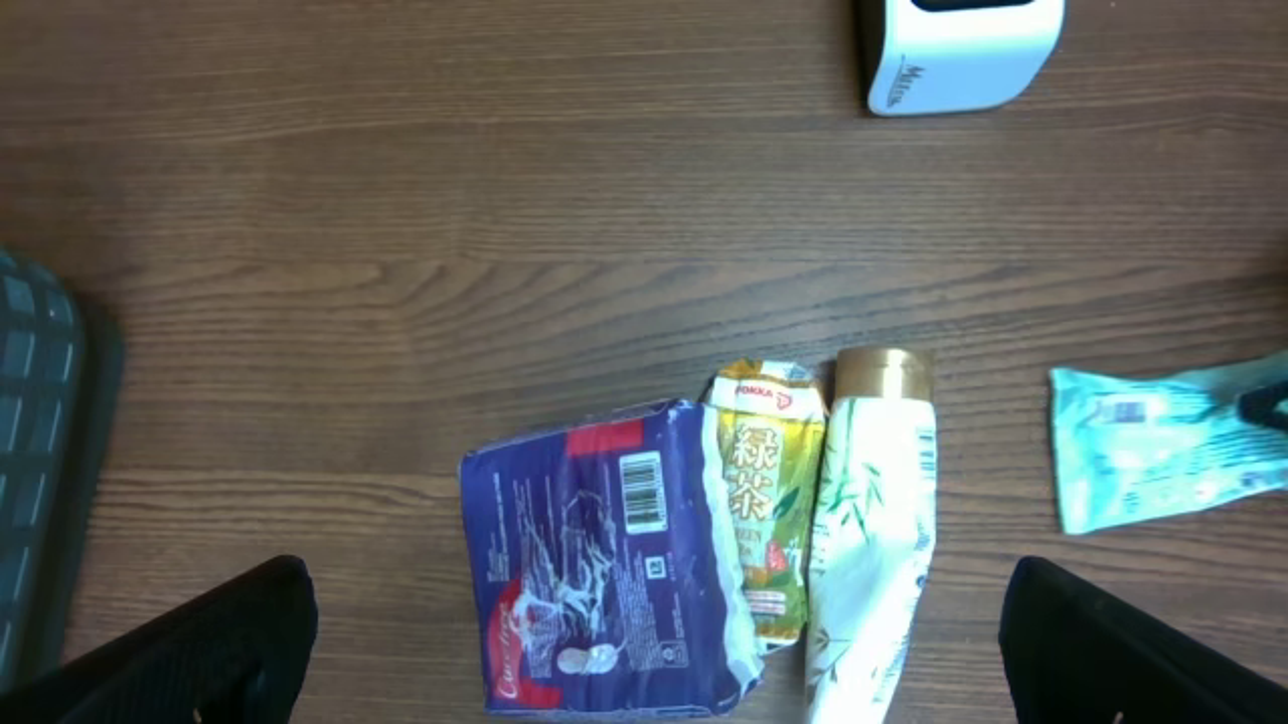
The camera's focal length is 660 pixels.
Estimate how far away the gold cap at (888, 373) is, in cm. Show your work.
Actual size ~ 4.5 cm
Edges: (838, 371), (932, 375)
Apparent size = sqrt((932 - 838)**2 + (375 - 371)**2) = 94 px
Distance from the camera = focal length * actual size / apparent size = 660 * 4.5 / 94 = 31.6 cm
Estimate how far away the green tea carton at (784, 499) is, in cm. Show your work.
Actual size ~ 12.1 cm
Edges: (753, 361), (806, 595)
Apparent size = sqrt((806 - 753)**2 + (595 - 361)**2) = 240 px
Distance from the camera = focal length * actual size / apparent size = 660 * 12.1 / 240 = 33.3 cm
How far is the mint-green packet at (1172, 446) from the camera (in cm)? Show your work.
Actual size ~ 7.4 cm
Edges: (1167, 376), (1178, 514)
Apparent size = sqrt((1178 - 1167)**2 + (514 - 376)**2) = 138 px
Distance from the camera = focal length * actual size / apparent size = 660 * 7.4 / 138 = 35.4 cm
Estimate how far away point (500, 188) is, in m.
0.391
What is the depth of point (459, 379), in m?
0.374
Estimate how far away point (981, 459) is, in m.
0.353
